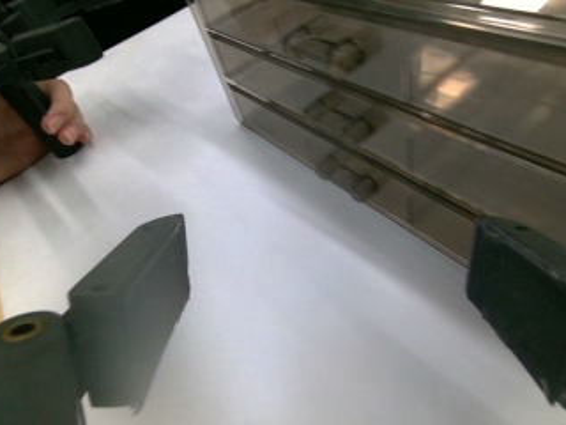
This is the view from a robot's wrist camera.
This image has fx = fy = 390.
At what distance from the camera does the drawer fronts at (450,114) appear? 11.7 centimeters.
Which of these two is further from the camera: the spot at (535,305), the spot at (68,195)? The spot at (68,195).
Which one is deeper in the image, the spot at (121,314) or the spot at (441,399)? The spot at (441,399).
As seen in the photo, which lies farther from the camera: the spot at (282,54) or the spot at (349,379)? The spot at (282,54).
How far does the spot at (133,285) lie from the point of view of this shot? 6.8 centimeters.
